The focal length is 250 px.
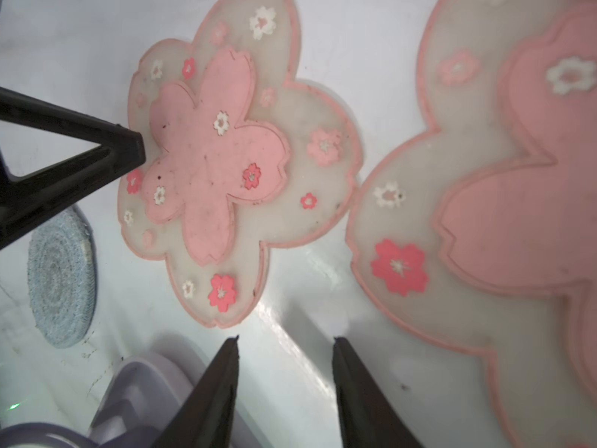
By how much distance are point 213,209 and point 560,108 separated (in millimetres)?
127

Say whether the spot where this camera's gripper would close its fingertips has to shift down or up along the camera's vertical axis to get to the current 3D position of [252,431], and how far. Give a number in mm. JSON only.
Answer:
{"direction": "down", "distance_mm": 41}

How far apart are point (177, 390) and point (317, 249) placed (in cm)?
9.8

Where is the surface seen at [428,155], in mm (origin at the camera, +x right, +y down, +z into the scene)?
(42, -21, 83)

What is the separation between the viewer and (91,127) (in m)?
0.103

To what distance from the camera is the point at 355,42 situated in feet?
0.301

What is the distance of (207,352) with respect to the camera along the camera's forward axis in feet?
0.416

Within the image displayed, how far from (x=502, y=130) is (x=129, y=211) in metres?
0.185

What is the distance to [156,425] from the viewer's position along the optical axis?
0.139 meters

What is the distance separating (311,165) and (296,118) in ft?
0.065

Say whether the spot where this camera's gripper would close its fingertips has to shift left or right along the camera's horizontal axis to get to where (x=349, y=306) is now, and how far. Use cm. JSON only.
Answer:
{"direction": "right", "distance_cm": 2.4}

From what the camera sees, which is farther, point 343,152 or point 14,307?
point 14,307

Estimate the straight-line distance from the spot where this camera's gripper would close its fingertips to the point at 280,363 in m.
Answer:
0.015

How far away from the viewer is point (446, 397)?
8.3cm

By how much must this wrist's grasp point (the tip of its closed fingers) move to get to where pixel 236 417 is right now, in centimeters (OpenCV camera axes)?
(-2.5, 3.7, 2.2)

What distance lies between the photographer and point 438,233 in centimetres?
8.3

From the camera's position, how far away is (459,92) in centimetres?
7.9

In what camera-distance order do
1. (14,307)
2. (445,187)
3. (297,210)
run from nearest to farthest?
1. (445,187)
2. (297,210)
3. (14,307)

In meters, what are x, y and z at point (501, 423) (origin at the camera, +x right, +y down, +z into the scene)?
(0.058, 0.053, 0.078)

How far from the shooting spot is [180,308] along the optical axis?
0.135 metres

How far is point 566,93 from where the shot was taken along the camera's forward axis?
0.227 ft

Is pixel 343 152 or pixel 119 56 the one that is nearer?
pixel 343 152

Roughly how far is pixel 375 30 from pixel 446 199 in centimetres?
6.1

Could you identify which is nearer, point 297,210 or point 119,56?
point 297,210

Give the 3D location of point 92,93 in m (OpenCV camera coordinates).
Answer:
(-0.150, -0.088, 0.170)

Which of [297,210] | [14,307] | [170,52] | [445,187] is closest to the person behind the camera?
[445,187]

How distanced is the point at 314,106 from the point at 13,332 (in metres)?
0.355
